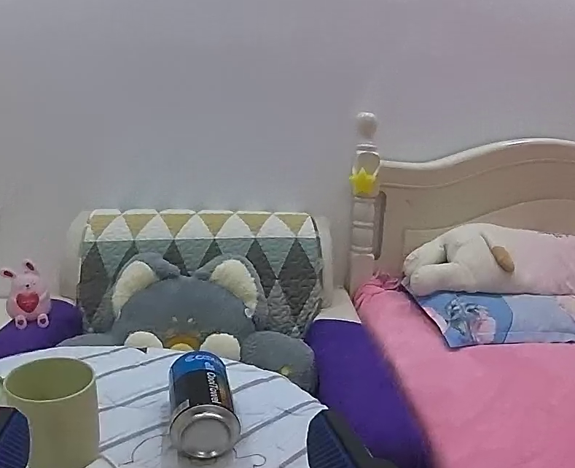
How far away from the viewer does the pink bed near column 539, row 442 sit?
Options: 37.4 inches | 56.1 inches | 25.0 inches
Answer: 25.0 inches
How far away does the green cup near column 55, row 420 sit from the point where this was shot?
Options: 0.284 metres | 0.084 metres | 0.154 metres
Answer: 0.284 metres
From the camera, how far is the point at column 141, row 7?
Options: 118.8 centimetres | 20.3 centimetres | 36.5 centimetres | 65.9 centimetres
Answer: 118.8 centimetres
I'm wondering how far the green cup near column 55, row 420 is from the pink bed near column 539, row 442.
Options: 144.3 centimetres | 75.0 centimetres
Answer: 75.0 centimetres
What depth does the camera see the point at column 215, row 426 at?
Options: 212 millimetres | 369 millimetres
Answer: 369 millimetres
